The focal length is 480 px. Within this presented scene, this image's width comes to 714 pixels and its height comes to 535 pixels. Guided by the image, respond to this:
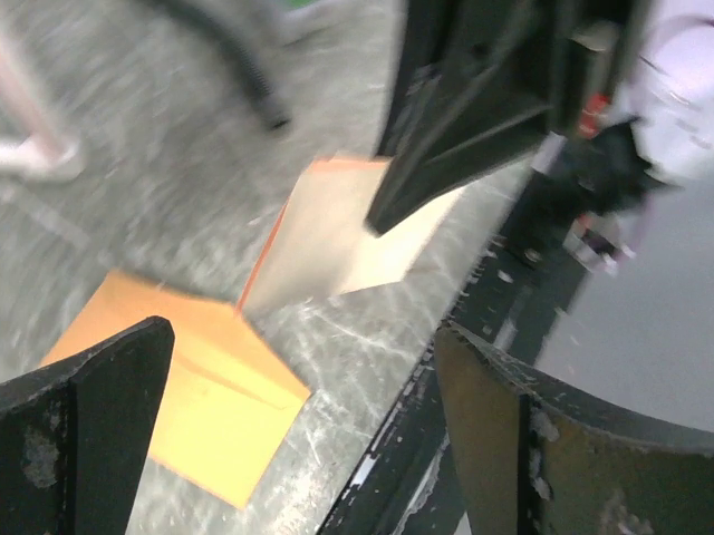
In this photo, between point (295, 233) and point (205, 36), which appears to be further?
point (205, 36)

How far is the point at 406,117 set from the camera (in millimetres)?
173

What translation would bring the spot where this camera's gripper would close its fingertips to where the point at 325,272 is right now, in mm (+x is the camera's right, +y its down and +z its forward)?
(4, -16, 52)

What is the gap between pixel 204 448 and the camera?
427mm

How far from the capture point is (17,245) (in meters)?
0.412

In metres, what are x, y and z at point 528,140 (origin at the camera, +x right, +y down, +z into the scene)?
(0.067, -0.050, 0.194)

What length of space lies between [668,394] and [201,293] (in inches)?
22.07

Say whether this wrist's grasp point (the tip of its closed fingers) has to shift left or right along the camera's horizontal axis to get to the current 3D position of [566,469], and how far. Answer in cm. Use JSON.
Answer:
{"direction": "right", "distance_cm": 4.7}

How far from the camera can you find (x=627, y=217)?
0.643m

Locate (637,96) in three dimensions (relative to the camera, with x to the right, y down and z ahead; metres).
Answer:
(0.389, -0.239, 0.698)

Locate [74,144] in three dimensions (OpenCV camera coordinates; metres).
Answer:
(-0.246, -0.107, 0.399)

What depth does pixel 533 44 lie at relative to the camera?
0.511 ft

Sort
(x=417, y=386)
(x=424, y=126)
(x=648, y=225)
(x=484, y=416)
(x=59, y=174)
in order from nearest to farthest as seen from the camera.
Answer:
(x=484, y=416) < (x=424, y=126) < (x=59, y=174) < (x=417, y=386) < (x=648, y=225)

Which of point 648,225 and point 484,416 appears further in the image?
point 648,225

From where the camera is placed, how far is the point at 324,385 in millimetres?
475

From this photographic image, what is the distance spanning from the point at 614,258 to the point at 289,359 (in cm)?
42.3

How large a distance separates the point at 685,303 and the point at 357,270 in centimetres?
60.1

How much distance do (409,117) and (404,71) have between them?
0.051 feet

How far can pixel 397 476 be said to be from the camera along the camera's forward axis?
478 millimetres

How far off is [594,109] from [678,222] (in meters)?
0.601

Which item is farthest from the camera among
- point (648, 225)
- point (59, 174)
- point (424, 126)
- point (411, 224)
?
point (648, 225)

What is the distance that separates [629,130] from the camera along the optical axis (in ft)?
1.549

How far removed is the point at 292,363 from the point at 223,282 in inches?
4.13

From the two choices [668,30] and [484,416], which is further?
[668,30]

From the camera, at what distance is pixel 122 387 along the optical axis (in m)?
0.108

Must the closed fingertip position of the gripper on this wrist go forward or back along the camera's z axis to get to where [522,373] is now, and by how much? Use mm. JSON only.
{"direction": "back", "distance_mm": 46}

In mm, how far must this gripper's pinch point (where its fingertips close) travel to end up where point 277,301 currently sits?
45
